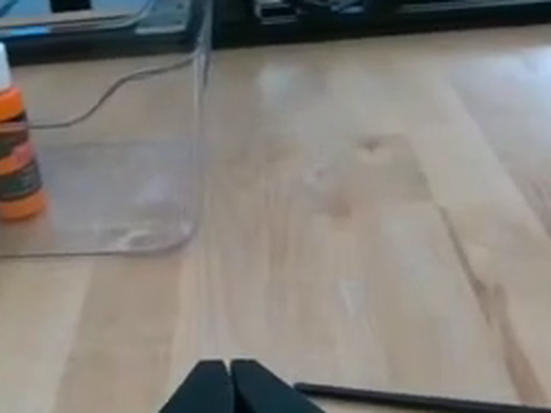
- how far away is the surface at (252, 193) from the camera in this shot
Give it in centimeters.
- 43.3 centimeters
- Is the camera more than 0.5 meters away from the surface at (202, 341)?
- No
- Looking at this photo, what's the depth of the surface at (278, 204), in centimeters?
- 42.1 centimeters
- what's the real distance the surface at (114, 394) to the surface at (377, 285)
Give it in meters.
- 0.137 meters
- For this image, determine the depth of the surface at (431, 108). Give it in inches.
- 20.9 inches
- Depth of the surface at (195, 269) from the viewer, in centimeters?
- 36.5 centimeters
